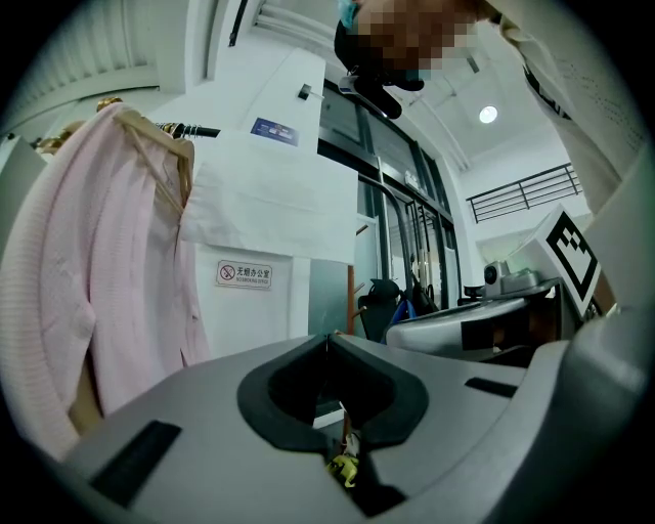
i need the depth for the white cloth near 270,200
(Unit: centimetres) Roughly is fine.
Estimated at 33 cm.

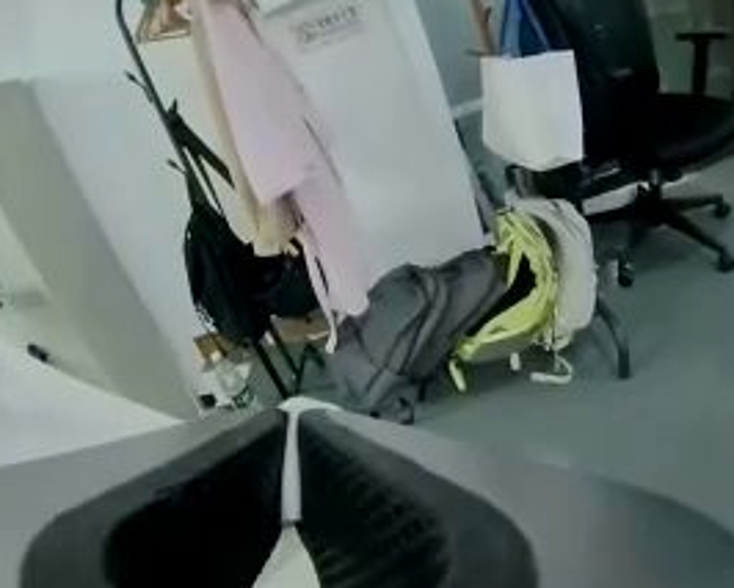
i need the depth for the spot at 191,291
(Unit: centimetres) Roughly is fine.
Estimated at 129 cm.

